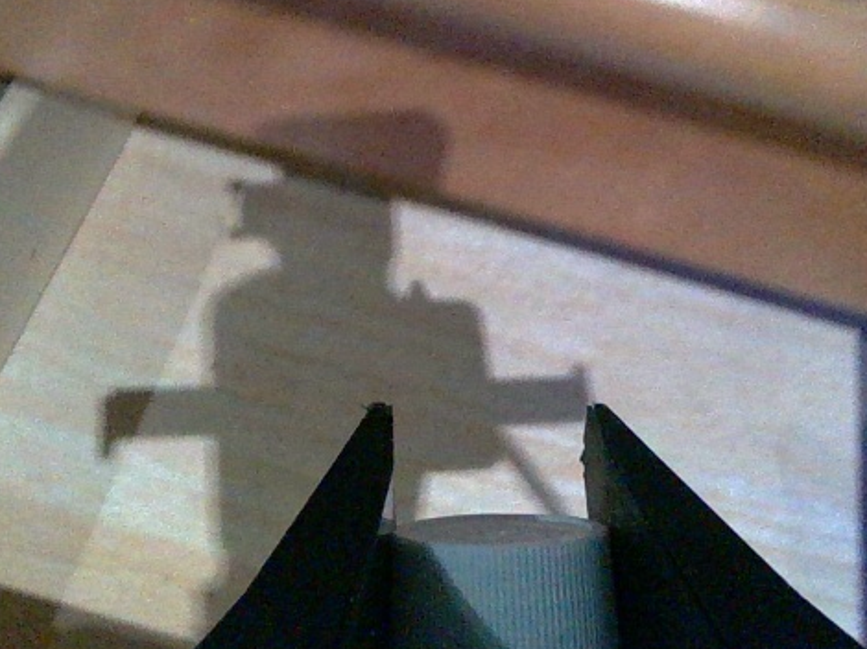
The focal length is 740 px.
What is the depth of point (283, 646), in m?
0.061
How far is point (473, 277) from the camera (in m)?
0.324
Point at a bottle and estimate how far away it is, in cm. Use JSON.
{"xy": [497, 601], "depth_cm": 7.4}
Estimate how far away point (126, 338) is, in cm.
29.2
